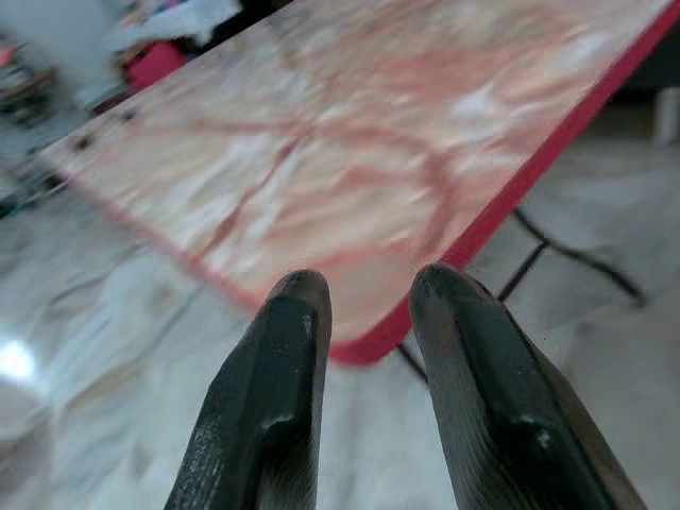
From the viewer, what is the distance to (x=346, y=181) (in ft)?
1.03

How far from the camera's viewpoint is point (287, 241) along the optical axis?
28.0 centimetres

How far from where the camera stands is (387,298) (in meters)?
0.20

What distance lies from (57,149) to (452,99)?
0.78 m

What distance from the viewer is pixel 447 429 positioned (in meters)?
0.08

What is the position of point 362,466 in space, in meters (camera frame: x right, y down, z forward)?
(0.044, 0.438, 0.889)

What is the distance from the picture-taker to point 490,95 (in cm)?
34.1

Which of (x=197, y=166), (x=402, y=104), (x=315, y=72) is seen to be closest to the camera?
(x=402, y=104)

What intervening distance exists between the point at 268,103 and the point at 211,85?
308 millimetres

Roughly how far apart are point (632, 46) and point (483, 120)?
13.3 cm

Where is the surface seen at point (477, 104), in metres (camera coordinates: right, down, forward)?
(0.107, -0.119, 0.336)

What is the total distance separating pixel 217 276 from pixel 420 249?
134 mm

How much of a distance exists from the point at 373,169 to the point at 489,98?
0.11m

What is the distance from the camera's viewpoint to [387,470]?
87.0 centimetres

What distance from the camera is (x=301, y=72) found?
61.9 cm

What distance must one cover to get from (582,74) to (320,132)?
22.1 cm

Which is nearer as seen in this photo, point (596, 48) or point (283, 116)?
point (596, 48)

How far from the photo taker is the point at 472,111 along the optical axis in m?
0.33

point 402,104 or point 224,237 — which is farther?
point 402,104

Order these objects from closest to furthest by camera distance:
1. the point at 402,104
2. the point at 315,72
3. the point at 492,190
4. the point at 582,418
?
the point at 582,418
the point at 492,190
the point at 402,104
the point at 315,72

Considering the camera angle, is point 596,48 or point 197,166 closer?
point 596,48

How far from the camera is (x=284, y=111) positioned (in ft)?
1.66

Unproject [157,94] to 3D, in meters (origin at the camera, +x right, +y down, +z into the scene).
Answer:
(-0.397, -0.350, 0.924)
